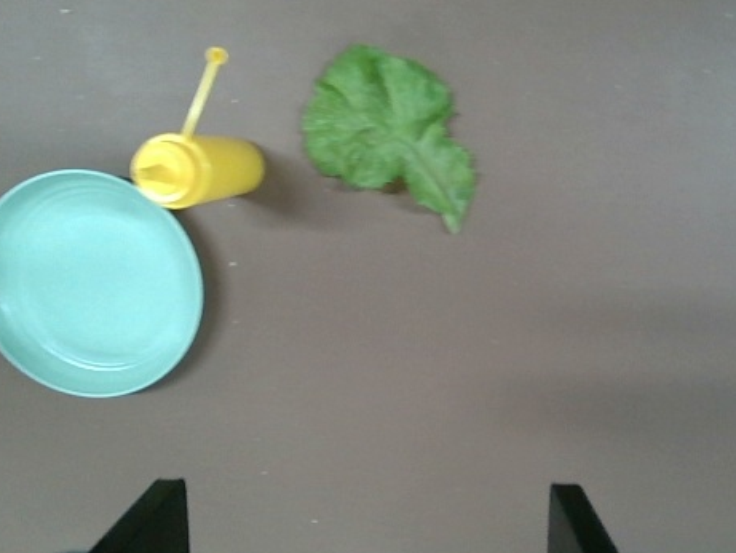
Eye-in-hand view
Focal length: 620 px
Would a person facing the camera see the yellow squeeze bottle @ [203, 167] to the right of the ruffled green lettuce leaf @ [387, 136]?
yes

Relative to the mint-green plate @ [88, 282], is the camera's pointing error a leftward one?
no

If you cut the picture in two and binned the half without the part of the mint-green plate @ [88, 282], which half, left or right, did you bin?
right

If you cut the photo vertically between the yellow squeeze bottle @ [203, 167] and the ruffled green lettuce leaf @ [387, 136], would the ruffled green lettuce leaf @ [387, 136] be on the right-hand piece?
yes

